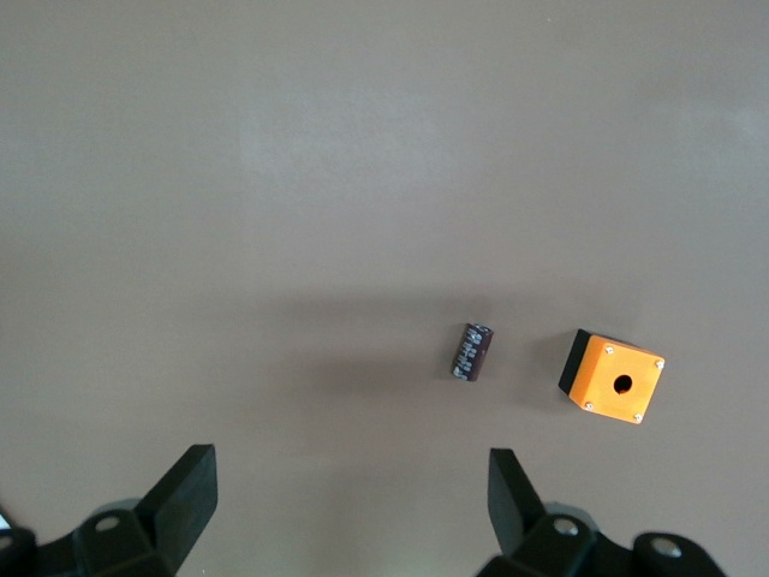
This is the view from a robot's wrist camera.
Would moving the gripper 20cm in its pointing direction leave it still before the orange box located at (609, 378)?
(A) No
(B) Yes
(B) Yes

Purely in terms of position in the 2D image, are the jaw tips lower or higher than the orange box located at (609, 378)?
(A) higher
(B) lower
(B) lower

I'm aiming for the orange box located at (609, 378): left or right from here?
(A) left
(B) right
(B) right

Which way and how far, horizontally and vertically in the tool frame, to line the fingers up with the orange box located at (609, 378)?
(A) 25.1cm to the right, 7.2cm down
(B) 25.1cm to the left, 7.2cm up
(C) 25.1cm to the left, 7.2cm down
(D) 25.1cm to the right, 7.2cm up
(A) 25.1cm to the right, 7.2cm down

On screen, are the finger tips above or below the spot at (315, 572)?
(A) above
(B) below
(A) above

